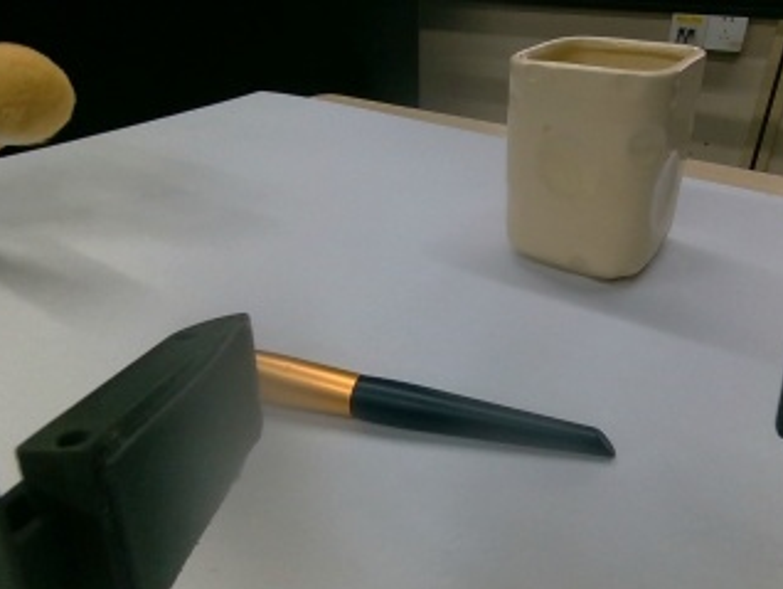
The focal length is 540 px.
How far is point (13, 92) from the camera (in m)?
0.26
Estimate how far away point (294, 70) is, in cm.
125.3
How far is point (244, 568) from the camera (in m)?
0.16
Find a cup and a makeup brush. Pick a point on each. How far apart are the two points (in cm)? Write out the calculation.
Cup: at (602, 92), depth ≈ 23.3 cm
Makeup brush: at (301, 385), depth ≈ 20.7 cm
Difference across the image ≈ 17.4 cm
Depth difference = 23.3 - 20.7 = 2.6 cm
Straight-line distance = √(difference across the image² + depth difference²) = √(17.4² + 2.6²) = 17.6 cm
